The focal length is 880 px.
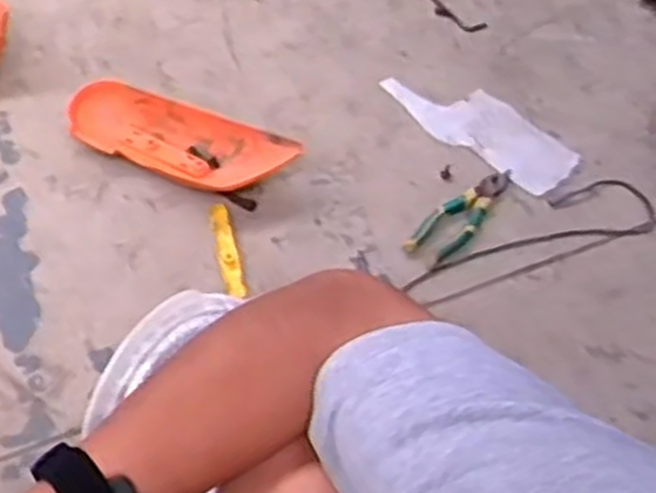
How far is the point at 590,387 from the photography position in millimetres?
1008

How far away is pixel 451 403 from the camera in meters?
0.36

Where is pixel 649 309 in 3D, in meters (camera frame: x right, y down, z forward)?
(0.379, 0.074, 1.061)

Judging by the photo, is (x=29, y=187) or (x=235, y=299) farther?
(x=29, y=187)

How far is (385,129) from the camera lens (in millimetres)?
1250

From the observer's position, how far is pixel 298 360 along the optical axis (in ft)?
1.37

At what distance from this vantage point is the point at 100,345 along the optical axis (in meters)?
1.00

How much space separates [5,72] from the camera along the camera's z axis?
1.26 m

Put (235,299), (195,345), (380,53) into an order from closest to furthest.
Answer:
(195,345)
(235,299)
(380,53)

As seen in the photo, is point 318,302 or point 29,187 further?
point 29,187

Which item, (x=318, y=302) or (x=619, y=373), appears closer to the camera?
(x=318, y=302)

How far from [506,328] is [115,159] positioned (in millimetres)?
552

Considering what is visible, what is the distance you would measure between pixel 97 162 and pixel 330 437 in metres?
0.85

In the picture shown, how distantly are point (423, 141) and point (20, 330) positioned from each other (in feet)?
1.95

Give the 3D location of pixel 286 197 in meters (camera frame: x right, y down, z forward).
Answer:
(-0.054, -0.064, 1.147)

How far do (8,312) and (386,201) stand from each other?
494 mm

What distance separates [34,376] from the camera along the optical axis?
3.174 ft

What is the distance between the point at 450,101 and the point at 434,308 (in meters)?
0.40

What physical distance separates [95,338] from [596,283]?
59.6 cm

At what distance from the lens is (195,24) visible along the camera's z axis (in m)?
1.37

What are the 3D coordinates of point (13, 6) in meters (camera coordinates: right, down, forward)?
(-0.503, -0.384, 1.378)

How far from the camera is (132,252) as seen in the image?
1073mm

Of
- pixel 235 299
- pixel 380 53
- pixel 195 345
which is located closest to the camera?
pixel 195 345
